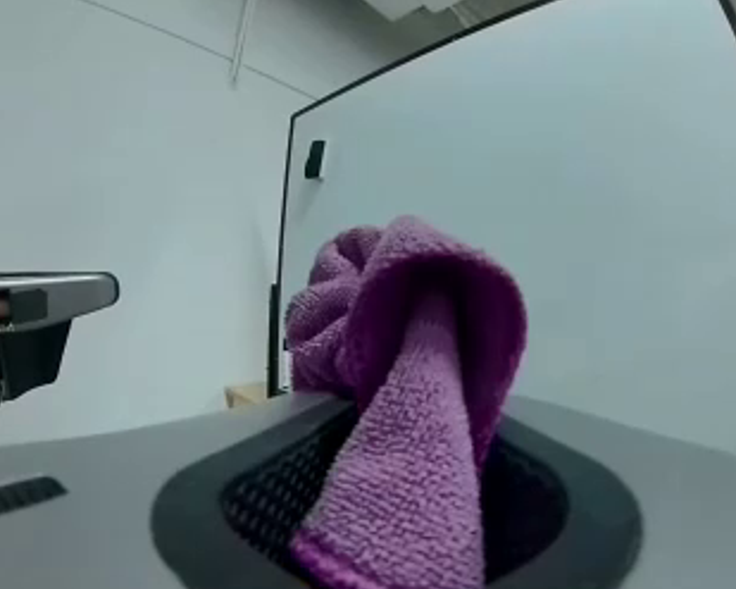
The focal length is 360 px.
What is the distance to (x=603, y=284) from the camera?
495 millimetres

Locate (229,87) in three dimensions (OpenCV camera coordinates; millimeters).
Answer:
(-642, -890, 1392)

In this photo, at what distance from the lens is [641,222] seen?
44.8 cm

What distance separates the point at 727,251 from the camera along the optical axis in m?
0.362

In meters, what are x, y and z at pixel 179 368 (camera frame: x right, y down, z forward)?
(-0.697, 0.292, 1.308)

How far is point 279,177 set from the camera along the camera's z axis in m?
1.594

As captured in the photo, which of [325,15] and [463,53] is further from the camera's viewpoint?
[325,15]

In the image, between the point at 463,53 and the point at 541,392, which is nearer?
the point at 541,392

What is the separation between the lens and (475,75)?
64.4 centimetres

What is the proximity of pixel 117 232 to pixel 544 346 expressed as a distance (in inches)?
52.62

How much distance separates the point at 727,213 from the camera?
0.356 meters

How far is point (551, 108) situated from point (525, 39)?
0.589 feet

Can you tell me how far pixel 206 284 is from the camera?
137.7 cm

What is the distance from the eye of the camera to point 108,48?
1.023m

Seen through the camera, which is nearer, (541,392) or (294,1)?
(541,392)

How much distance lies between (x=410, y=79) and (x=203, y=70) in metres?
1.068

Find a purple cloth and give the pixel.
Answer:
(408, 389)

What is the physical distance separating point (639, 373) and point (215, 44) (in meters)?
1.860
